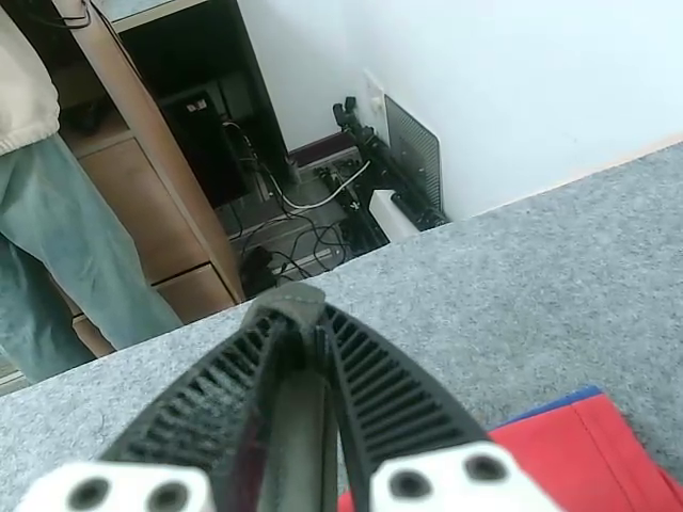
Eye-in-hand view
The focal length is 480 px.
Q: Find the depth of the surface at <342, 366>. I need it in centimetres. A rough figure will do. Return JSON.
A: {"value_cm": 11}
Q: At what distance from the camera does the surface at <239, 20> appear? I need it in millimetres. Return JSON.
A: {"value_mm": 1254}
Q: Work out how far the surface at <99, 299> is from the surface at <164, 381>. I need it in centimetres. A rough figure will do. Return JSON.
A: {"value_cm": 60}
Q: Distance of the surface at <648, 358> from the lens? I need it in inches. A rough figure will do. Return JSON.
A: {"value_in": 12}
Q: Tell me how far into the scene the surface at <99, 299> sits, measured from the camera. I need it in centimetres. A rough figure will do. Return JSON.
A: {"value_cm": 91}
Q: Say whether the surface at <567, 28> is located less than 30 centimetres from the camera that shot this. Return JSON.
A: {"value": false}
